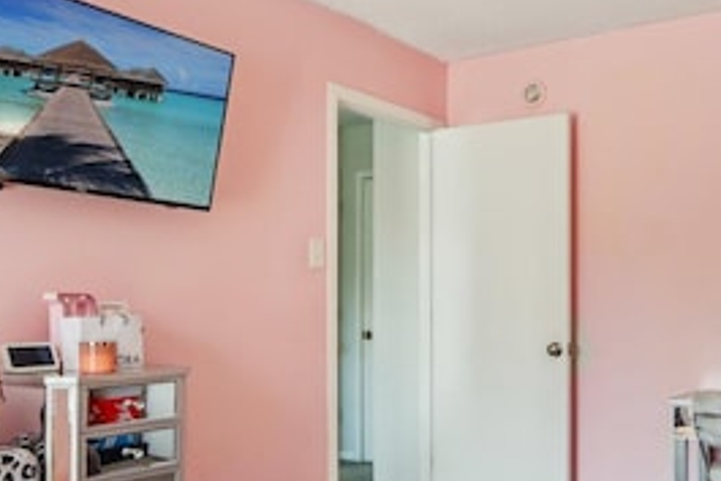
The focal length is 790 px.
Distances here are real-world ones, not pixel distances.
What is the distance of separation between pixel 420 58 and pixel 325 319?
151 cm

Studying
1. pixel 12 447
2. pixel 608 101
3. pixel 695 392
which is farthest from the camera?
pixel 608 101

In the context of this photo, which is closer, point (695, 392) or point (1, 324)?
point (1, 324)

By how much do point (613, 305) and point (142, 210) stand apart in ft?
6.86

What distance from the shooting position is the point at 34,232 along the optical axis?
2.68m

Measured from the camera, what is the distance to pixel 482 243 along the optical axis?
4009 mm

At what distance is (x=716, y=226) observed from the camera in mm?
3318

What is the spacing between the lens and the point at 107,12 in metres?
2.65

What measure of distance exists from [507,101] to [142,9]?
1.87 m

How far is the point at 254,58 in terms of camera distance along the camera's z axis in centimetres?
332

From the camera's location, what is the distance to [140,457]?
2.56 metres

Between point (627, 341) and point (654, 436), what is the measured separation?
0.46 meters

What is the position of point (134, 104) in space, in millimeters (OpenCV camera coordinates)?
(-692, -423, 2763)

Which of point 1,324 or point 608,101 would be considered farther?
point 608,101

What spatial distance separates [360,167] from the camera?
579 cm

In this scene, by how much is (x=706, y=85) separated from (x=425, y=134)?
147cm

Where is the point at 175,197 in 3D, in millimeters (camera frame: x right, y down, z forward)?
(-612, -138, 2930)

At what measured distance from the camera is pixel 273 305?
3337mm

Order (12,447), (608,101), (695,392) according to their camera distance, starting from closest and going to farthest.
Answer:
1. (12,447)
2. (695,392)
3. (608,101)

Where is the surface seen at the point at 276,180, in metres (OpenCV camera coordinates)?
(-0.32, -0.23, 3.38)

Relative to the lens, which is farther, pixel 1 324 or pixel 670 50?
pixel 670 50

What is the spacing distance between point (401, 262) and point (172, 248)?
182 cm

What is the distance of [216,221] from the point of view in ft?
10.4
